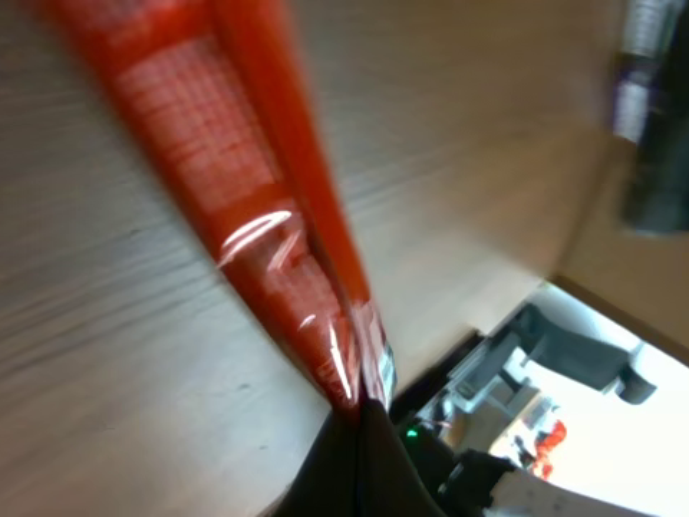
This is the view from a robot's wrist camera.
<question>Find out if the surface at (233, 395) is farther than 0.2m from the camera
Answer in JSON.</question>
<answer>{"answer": true}</answer>
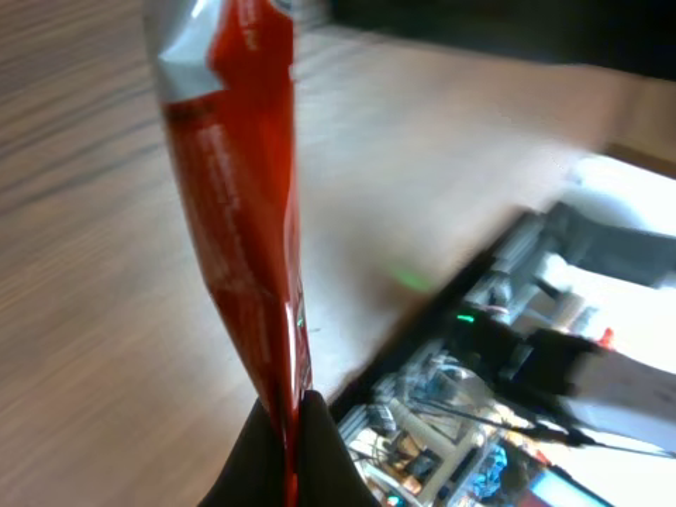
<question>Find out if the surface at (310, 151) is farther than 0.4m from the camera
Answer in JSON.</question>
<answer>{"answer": false}</answer>
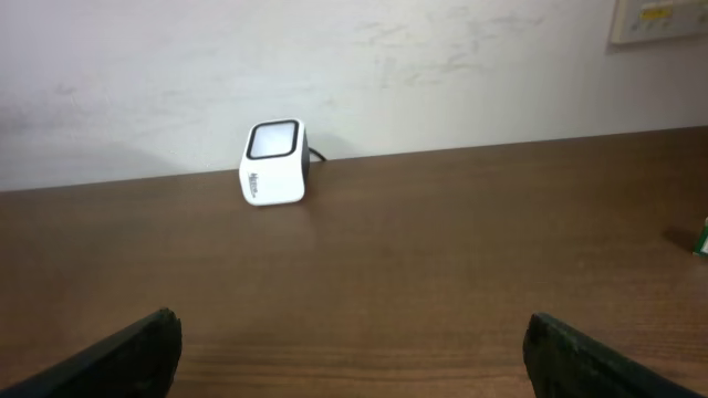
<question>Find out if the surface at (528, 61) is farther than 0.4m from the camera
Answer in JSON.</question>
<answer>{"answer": true}</answer>
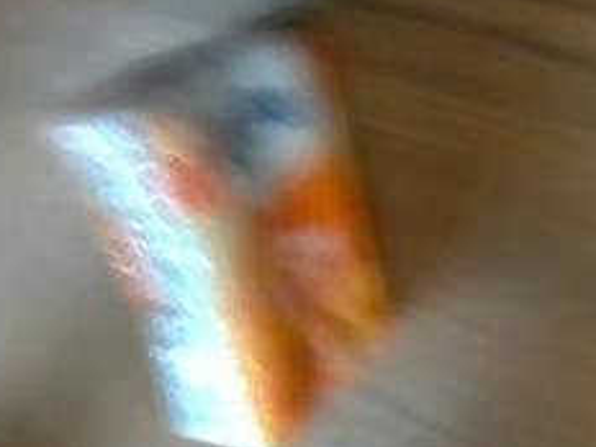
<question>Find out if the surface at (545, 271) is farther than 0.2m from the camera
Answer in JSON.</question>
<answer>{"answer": false}</answer>
